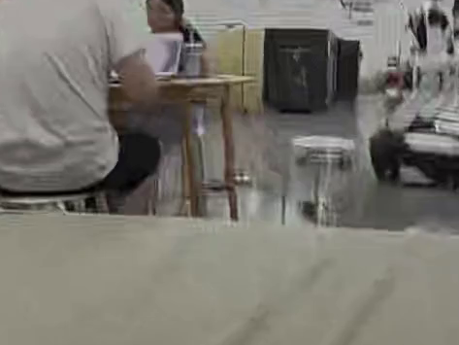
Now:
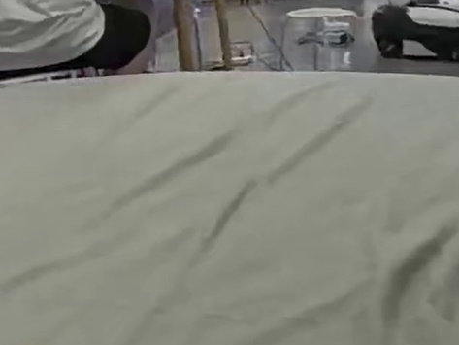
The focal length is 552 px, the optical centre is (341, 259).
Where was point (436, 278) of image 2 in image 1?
out of view
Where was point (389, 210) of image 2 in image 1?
out of view
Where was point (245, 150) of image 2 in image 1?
[285, 333]
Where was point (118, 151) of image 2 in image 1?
[154, 322]
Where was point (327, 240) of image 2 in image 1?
out of view
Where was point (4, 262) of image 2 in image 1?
out of view
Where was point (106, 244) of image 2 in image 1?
out of view
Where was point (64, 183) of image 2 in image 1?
out of view
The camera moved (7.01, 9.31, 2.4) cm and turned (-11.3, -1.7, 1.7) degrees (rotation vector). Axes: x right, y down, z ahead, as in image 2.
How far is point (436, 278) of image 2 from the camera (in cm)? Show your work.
Same point in image 1: out of view, so can't triangulate
Estimated depth ≈ 41.8 cm
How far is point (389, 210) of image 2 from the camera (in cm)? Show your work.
Same point in image 1: out of view, so can't triangulate
Estimated depth ≈ 52.2 cm
